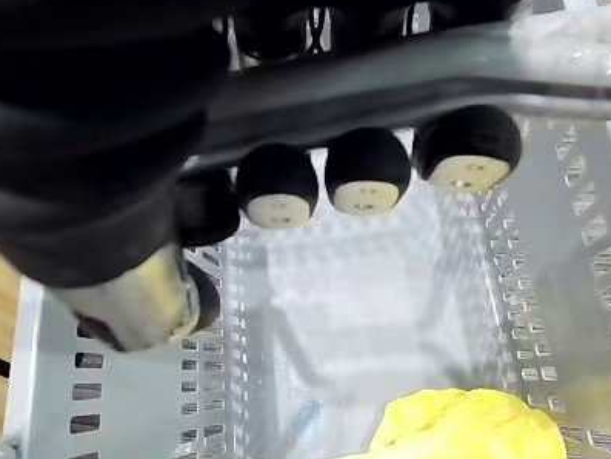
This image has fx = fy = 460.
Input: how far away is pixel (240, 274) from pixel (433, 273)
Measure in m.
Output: 0.154 meters.
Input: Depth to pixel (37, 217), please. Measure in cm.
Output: 6.0 centimeters.
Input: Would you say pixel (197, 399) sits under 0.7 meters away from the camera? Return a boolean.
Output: True
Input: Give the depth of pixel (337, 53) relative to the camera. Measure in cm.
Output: 8.3 centimeters.
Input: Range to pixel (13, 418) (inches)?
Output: 7.0 inches.
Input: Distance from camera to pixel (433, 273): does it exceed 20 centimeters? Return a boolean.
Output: True
